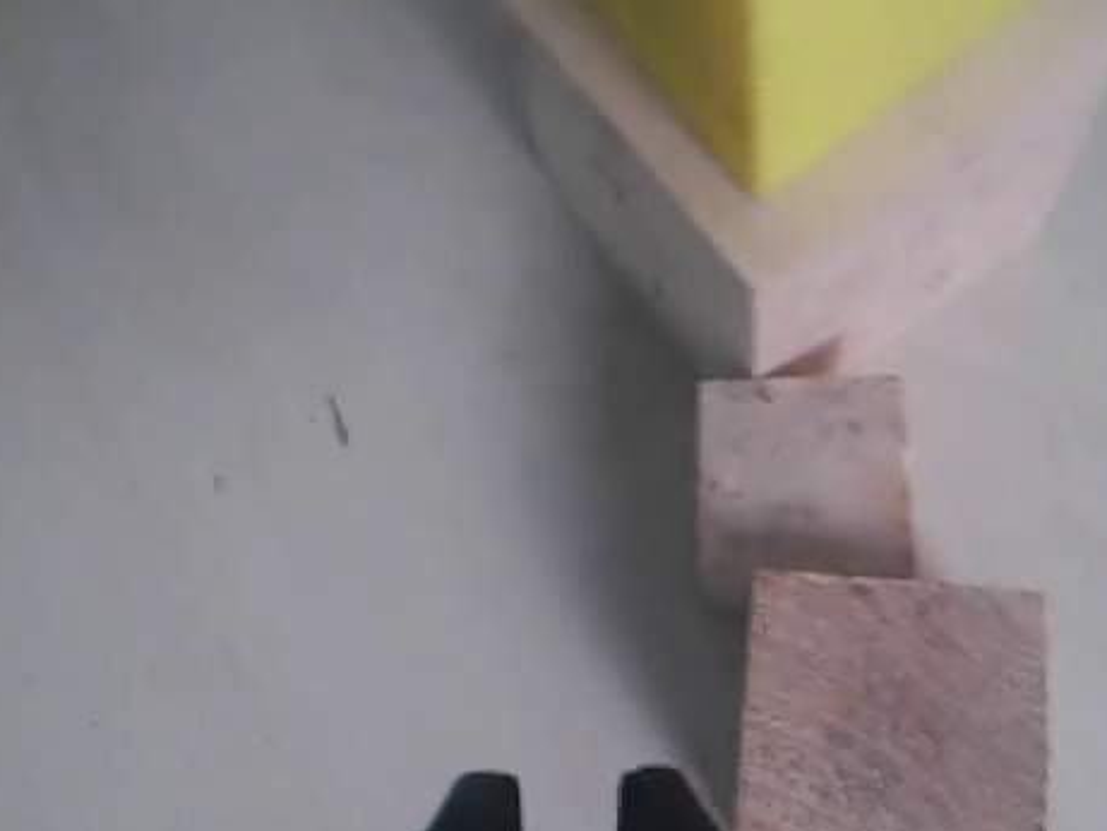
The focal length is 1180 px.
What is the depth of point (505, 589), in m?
0.266
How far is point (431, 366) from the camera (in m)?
0.283
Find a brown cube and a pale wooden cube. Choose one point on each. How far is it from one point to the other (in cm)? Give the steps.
Brown cube: at (892, 731), depth ≈ 19.7 cm
Pale wooden cube: at (803, 457), depth ≈ 22.0 cm
Gap in the image plane ≈ 4.8 cm
Depth gap = 22.0 − 19.7 = 2.3 cm
Total distance = √(gap in the image plane² + depth gap²) = √(4.8² + 2.3²) = 5.3 cm
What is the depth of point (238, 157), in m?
0.306
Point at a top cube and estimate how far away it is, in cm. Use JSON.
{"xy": [769, 82], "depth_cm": 16.2}
